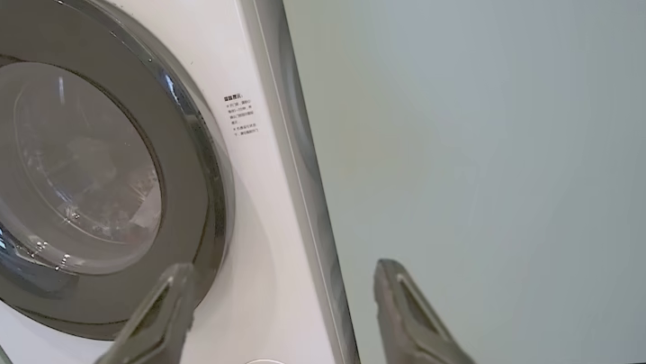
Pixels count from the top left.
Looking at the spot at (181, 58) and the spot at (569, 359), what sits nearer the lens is the spot at (181, 58).
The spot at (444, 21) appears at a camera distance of 460 mm.
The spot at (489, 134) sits 500 mm from the camera.
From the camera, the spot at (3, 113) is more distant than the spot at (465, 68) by 73 mm.
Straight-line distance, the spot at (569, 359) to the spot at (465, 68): 428 mm.
